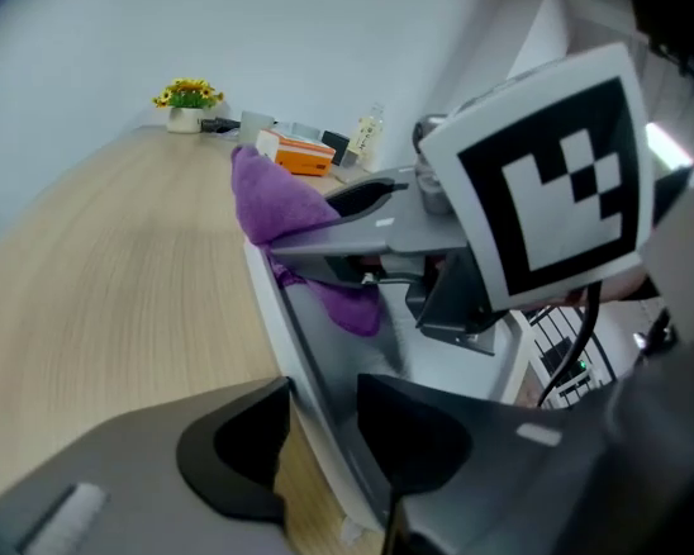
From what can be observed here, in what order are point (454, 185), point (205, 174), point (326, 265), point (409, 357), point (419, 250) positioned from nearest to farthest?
point (454, 185)
point (419, 250)
point (326, 265)
point (409, 357)
point (205, 174)

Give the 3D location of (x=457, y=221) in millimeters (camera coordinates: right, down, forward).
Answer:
(54, -28, 87)

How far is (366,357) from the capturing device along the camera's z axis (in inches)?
5.13

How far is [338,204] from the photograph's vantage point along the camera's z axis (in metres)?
0.16

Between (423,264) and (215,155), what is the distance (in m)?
0.46

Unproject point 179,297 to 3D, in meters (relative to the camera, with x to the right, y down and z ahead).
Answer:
(-0.115, 0.012, 0.102)

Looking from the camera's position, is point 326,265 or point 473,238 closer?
point 473,238

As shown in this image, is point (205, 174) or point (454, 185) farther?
point (205, 174)

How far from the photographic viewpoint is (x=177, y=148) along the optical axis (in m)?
0.28

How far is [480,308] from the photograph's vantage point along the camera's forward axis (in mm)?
97

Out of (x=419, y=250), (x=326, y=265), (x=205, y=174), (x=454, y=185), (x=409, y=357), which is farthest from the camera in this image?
(x=205, y=174)

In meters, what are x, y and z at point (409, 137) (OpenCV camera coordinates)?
(0.367, -0.787, 0.942)

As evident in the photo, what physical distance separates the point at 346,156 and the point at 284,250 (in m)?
0.43

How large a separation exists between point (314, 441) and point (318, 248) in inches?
4.29

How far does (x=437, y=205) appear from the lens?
91 millimetres

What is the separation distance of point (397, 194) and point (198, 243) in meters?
0.17

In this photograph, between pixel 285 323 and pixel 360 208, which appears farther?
pixel 360 208

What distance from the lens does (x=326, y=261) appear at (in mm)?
118

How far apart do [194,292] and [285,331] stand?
78 millimetres

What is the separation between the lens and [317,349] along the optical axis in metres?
0.12

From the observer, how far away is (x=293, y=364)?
0.09 meters

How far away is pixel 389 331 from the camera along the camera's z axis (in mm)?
160

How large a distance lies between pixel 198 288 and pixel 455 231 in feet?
0.54
